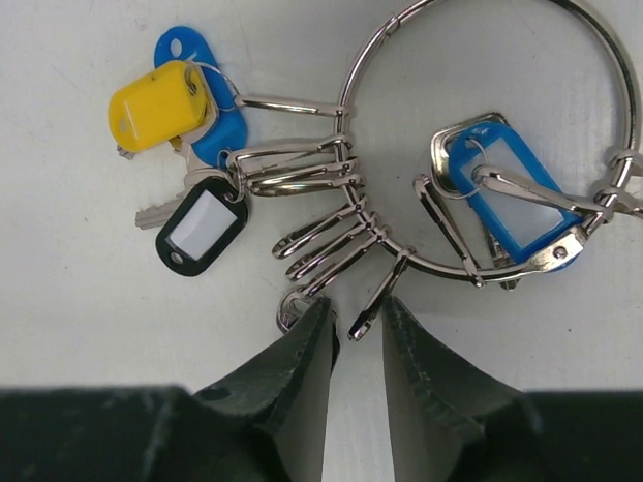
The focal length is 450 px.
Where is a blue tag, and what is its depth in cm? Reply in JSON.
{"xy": [525, 224], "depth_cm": 12.7}
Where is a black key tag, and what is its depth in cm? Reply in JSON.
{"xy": [206, 222], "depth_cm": 16.1}
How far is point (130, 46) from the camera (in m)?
0.156
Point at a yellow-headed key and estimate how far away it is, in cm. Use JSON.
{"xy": [160, 108], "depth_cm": 14.9}
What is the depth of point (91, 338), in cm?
20.5
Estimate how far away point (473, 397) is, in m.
0.070
